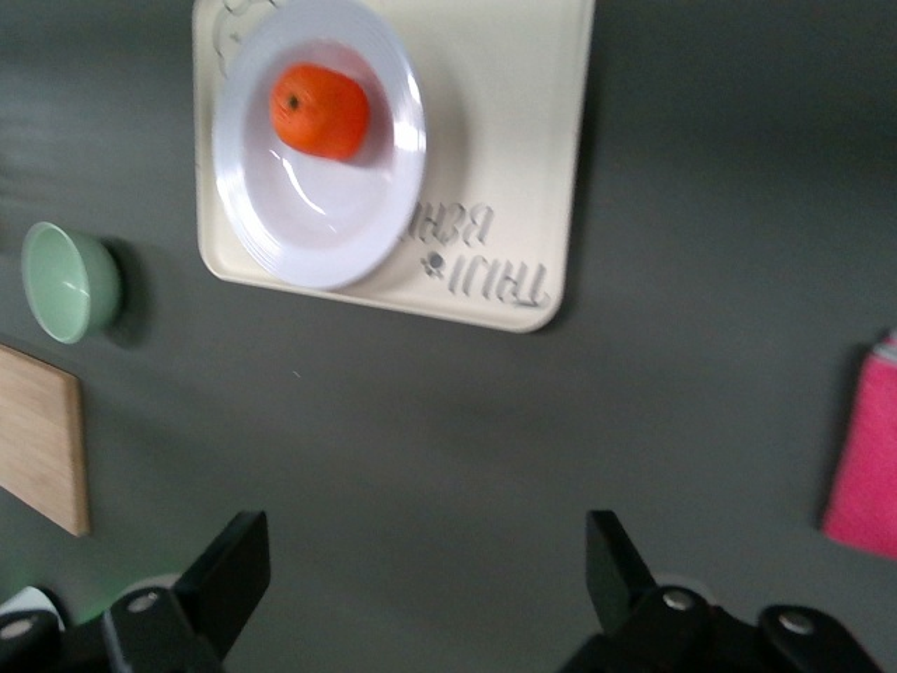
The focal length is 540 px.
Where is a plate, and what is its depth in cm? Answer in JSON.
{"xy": [318, 220], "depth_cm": 47.6}
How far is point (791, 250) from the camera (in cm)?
30.5
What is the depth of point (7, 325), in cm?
81.2
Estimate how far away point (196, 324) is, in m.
0.585
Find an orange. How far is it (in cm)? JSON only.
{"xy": [318, 105], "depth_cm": 38.7}
